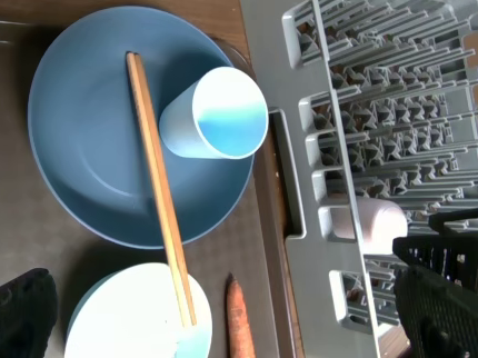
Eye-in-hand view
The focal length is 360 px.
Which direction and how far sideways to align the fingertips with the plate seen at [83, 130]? 12 centimetres to the left
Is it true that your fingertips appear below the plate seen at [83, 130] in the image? yes
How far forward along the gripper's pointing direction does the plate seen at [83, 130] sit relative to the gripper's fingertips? around 21 centimetres
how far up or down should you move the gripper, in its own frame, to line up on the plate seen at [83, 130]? 4 centimetres down
